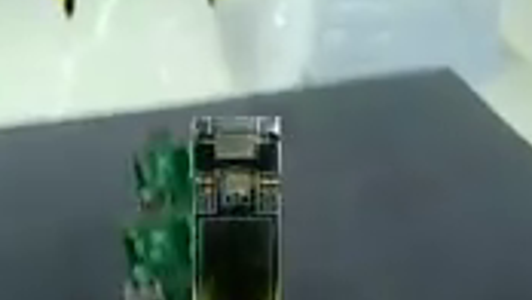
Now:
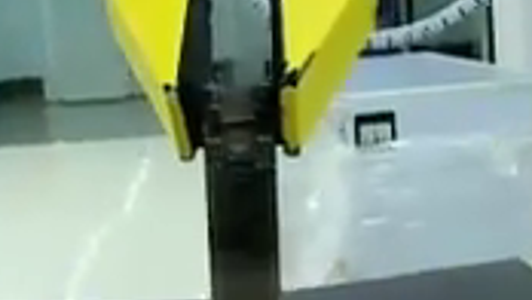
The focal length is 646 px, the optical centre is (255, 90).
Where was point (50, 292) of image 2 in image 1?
[37, 115]
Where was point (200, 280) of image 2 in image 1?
[172, 93]
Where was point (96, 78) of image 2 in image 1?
out of view
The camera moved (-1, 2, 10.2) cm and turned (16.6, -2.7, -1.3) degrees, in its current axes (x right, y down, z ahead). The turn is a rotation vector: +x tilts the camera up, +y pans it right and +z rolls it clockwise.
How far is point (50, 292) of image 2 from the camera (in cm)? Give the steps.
In image 1: (37, 115)
Lens distortion: too large to triangulate
Estimated depth ≈ 251.1 cm
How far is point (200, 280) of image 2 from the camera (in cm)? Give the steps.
In image 1: (172, 93)
Lens distortion: too large to triangulate
Estimated depth ≈ 256.8 cm
